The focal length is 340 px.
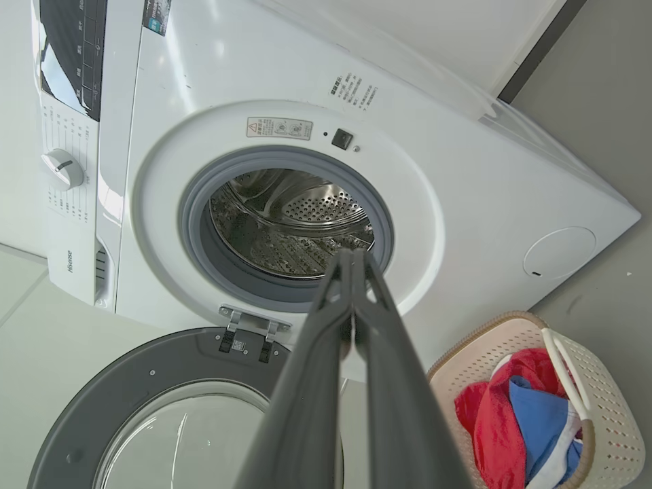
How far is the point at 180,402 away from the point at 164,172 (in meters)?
0.362

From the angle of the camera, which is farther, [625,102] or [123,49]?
[625,102]

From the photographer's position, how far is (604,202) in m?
0.454

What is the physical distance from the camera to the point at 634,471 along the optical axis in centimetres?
37.0

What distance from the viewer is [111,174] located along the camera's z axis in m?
0.475

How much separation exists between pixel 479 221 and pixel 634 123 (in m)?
0.388

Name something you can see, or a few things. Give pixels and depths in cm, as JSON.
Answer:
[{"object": "door", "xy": [153, 408], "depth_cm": 54.6}]

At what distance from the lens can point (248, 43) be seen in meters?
0.355

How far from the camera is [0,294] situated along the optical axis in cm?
99.7

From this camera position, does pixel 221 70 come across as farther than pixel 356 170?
No

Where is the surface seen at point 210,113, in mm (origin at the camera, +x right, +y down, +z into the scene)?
(-141, -161, 419)

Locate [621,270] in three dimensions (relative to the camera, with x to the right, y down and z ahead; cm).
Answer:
(47.5, 4.2, 50.3)

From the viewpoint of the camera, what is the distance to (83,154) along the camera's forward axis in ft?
1.518

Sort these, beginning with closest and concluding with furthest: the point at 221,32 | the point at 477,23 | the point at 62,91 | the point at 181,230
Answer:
the point at 221,32
the point at 62,91
the point at 181,230
the point at 477,23

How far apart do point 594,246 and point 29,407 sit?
128.0 centimetres

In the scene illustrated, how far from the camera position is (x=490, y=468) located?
1.573 ft

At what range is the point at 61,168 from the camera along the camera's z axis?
46.2cm

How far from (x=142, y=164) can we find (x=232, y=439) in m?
0.450
